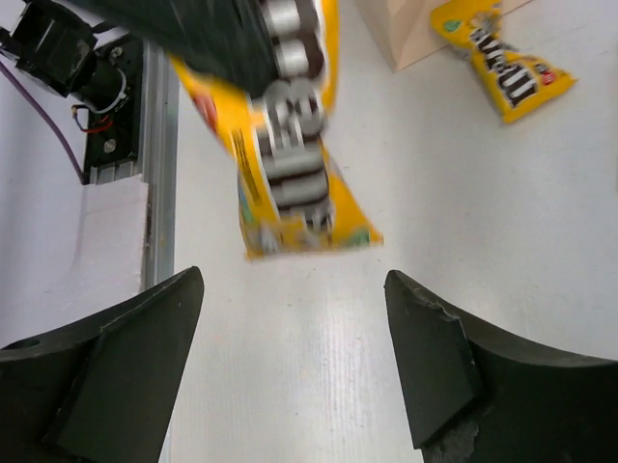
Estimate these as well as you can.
Prompt: fingertips to the yellow candy packet at (x=296, y=207) under 0.73 in? Return a boolean.
Response: false

